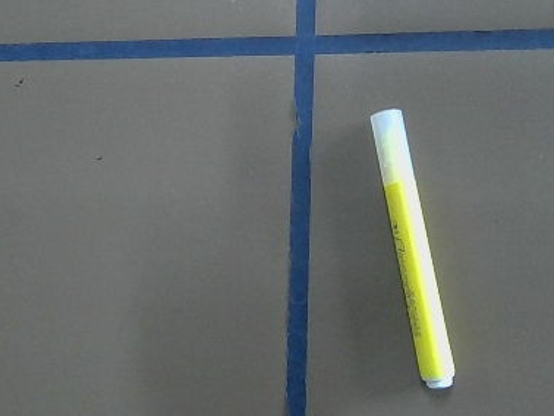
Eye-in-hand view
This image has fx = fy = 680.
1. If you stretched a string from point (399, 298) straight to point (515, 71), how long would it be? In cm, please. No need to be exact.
13 cm.
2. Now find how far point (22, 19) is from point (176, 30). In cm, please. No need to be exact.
9 cm.
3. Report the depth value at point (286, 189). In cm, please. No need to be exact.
35 cm.
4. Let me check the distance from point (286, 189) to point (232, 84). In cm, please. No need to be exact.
6 cm.
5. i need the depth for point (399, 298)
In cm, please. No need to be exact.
33 cm.
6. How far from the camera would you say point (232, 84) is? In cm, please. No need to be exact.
36 cm.
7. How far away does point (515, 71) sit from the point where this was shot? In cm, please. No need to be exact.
33 cm.
